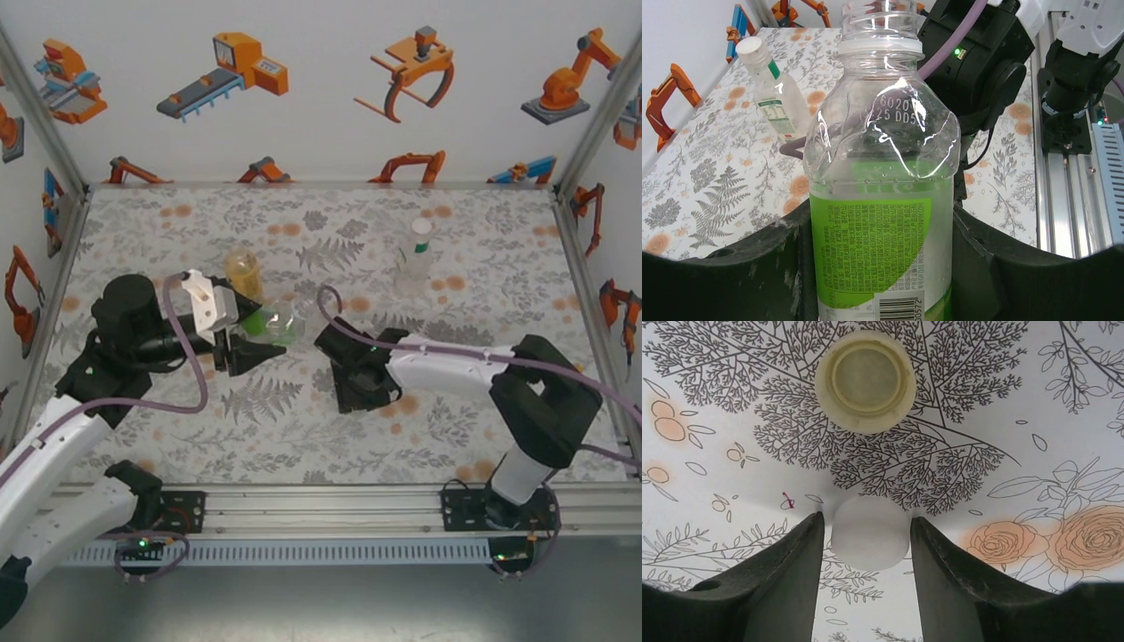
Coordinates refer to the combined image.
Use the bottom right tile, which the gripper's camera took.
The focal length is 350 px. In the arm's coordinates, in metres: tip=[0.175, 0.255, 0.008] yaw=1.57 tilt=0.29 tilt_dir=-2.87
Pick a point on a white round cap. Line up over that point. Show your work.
White round cap: at (870, 532)
Where the gripper would land: (865, 522)
Error right in the image ≈ 0.003 m
Error up in the image ≈ 0.004 m
Image right, in the arm's axes = (cos(yaw), sin(yaw)) = (cos(1.57), sin(1.57)) = (0.001, 1.000)
Image up, in the arm's axes = (-sin(yaw), cos(yaw)) = (-1.000, 0.001)
Move = error right × image right + error up × image up = 0.003 × (0.001, 1.000) + 0.004 × (-1.000, 0.001) = (-0.004, 0.003) m
New position = tip + move = (0.175, 0.255) + (-0.004, 0.003) = (0.171, 0.258) m
Length of the move = √((-0.004)² + 0.003²) = 0.005 m
Lined up before moving (within 0.02 m)? 0.005 < 0.02, so yes
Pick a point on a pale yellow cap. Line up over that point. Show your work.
Pale yellow cap: at (868, 383)
Where the gripper would land: (865, 522)
Error right in the image ≈ 0.001 m
Error up in the image ≈ 0.061 m
Image right, in the arm's axes = (cos(yaw), sin(yaw)) = (cos(1.57), sin(1.57)) = (0.001, 1.000)
Image up, in the arm's axes = (-sin(yaw), cos(yaw)) = (-1.000, 0.001)
Move = error right × image right + error up × image up = 0.001 × (0.001, 1.000) + 0.061 × (-1.000, 0.001) = (-0.061, 0.001) m
New position = tip + move = (0.175, 0.255) + (-0.061, 0.001) = (0.114, 0.256) m
Length of the move = √((-0.061)² + 0.001²) = 0.061 m
Lined up before moving (within 0.02 m)? 0.061 ≥ 0.02, so no
